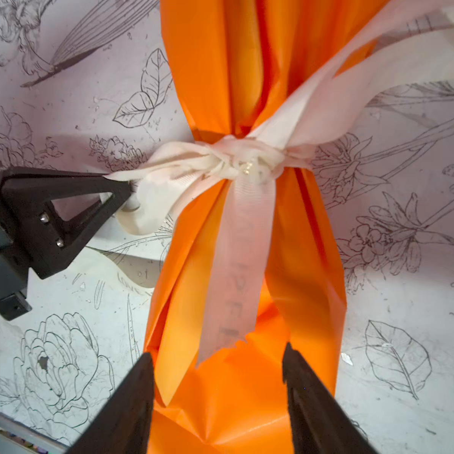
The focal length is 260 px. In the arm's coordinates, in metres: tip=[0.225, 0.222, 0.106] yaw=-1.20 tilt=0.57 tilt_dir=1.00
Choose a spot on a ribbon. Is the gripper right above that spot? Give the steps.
Ribbon: pixel (250, 235)
Where the gripper would land: (224, 352)
Offset right in the image: about 0.008 m
Offset up in the image: about 0.044 m
Image right, in the arm's axes = (cos(yaw), sin(yaw)) = (cos(-1.20), sin(-1.20)) = (0.362, -0.932)
Image up, in the arm's axes = (-sin(yaw), cos(yaw)) = (0.932, 0.362)
Move = offset right * image right + offset up * image up = 0.008 * (0.362, -0.932) + 0.044 * (0.932, 0.362) = (0.044, 0.008) m
Target = tip + move = (0.225, 0.222) + (0.044, 0.008) = (0.269, 0.230) m
Length of the move = sqrt(0.044^2 + 0.008^2) = 0.045 m
Lined up (within 0.02 m)? 0.045 >= 0.02, so no
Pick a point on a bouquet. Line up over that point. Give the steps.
Bouquet: pixel (215, 59)
Where the gripper would land: (224, 352)
Offset right in the image: about -0.007 m
Offset up in the image: about 0.120 m
Image right, in the arm's axes = (cos(yaw), sin(yaw)) = (cos(-1.20), sin(-1.20)) = (0.362, -0.932)
Image up, in the arm's axes = (-sin(yaw), cos(yaw)) = (0.932, 0.362)
Move = offset right * image right + offset up * image up = -0.007 * (0.362, -0.932) + 0.120 * (0.932, 0.362) = (0.109, 0.050) m
Target = tip + move = (0.225, 0.222) + (0.109, 0.050) = (0.334, 0.272) m
Length of the move = sqrt(0.109^2 + 0.050^2) = 0.120 m
Already lined up (within 0.02 m)? 0.120 >= 0.02, so no
